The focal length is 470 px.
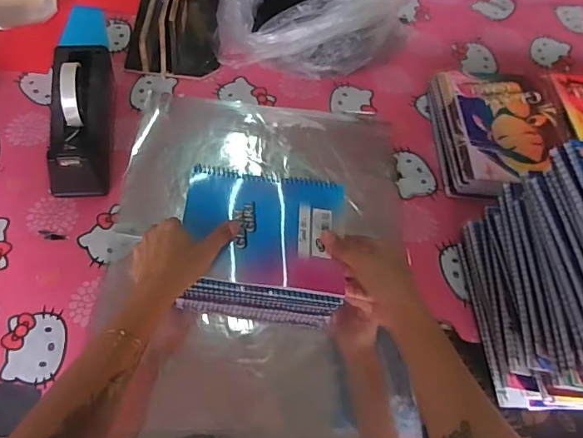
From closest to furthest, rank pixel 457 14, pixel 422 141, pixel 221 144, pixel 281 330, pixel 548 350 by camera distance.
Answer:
pixel 548 350, pixel 281 330, pixel 221 144, pixel 422 141, pixel 457 14

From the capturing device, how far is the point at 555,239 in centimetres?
51.9

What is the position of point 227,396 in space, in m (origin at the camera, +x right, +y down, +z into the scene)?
(-0.078, 0.203, 0.567)

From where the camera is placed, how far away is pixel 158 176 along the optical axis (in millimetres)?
653

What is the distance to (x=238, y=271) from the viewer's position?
0.613 m

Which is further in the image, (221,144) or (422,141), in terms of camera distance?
(422,141)

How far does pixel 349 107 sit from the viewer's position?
78.0 centimetres

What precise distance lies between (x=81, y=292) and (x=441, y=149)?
0.557 m

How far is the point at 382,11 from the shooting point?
729 millimetres

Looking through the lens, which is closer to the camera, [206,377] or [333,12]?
[206,377]

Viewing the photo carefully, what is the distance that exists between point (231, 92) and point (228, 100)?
0.058 ft

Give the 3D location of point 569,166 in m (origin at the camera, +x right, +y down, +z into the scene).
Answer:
(0.254, -0.052, 0.491)

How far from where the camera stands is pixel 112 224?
614 mm

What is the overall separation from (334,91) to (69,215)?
18.15 inches

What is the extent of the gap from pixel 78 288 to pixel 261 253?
23.8cm

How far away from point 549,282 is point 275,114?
420 millimetres

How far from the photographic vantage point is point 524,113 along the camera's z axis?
76.7 cm

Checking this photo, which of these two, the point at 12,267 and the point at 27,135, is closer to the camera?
the point at 12,267

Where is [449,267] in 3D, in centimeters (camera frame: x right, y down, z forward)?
(20.3, 6.0, 68.4)

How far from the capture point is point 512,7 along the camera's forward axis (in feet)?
3.134

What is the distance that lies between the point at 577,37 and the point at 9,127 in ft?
3.364

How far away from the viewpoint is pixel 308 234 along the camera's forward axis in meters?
0.592

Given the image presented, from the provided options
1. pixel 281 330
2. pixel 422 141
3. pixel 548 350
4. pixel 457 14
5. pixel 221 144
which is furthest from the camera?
pixel 457 14
